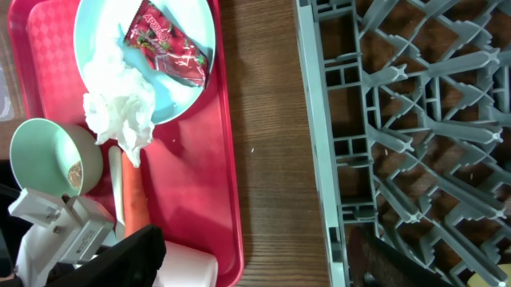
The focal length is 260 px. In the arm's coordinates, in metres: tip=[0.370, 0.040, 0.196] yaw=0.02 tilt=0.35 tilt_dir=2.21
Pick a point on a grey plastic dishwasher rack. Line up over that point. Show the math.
Grey plastic dishwasher rack: at (476, 135)
Spot straight below the gripper: (291, 148)
Offset right in the picture ≈ 0.152 m
Offset up in the picture ≈ 0.026 m
Picture right, in the arm's axes = (cos(yaw), sin(yaw)) = (cos(0.02), sin(0.02)) = (1.000, 0.020)
Picture up, in the arm's axes = (-sin(yaw), cos(yaw)) = (-0.020, 1.000)
Move = offset right × picture right + offset up × picture up = 0.152 × (1.000, 0.020) + 0.026 × (-0.020, 1.000) = (0.151, 0.029) m
Target = tip + move = (0.370, 0.040) + (0.151, 0.029) = (0.521, 0.069) m
Length of the move = √(0.151² + 0.029²) = 0.154 m
Lined up already (within 0.02 m)? 0.154 ≥ 0.02, so no
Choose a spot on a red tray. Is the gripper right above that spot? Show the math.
Red tray: at (188, 171)
Spot straight below the gripper: (291, 148)
Offset right in the picture ≈ -0.128 m
Offset up in the picture ≈ -0.034 m
Picture right, in the arm's axes = (cos(yaw), sin(yaw)) = (cos(0.02), sin(0.02)) = (1.000, 0.020)
Picture up, in the arm's axes = (-sin(yaw), cos(yaw)) = (-0.020, 1.000)
Move = offset right × picture right + offset up × picture up = -0.128 × (1.000, 0.020) + (-0.034) × (-0.020, 1.000) = (-0.127, -0.037) m
Target = tip + move = (0.370, 0.040) + (-0.127, -0.037) = (0.243, 0.003) m
Length of the move = √((-0.127)² + (-0.037)²) = 0.132 m
Lined up (within 0.02 m)? 0.132 ≥ 0.02, so no
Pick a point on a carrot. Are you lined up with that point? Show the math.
Carrot: at (137, 219)
Spot straight below the gripper: (291, 148)
Offset right in the picture ≈ -0.189 m
Offset up in the picture ≈ -0.096 m
Picture right, in the arm's axes = (cos(yaw), sin(yaw)) = (cos(0.02), sin(0.02)) = (1.000, 0.020)
Picture up, in the arm's axes = (-sin(yaw), cos(yaw)) = (-0.020, 1.000)
Move = offset right × picture right + offset up × picture up = -0.189 × (1.000, 0.020) + (-0.096) × (-0.020, 1.000) = (-0.187, -0.100) m
Target = tip + move = (0.370, 0.040) + (-0.187, -0.100) = (0.183, -0.060) m
Length of the move = √((-0.187)² + (-0.100)²) = 0.212 m
Lined up (within 0.02 m)? 0.212 ≥ 0.02, so no
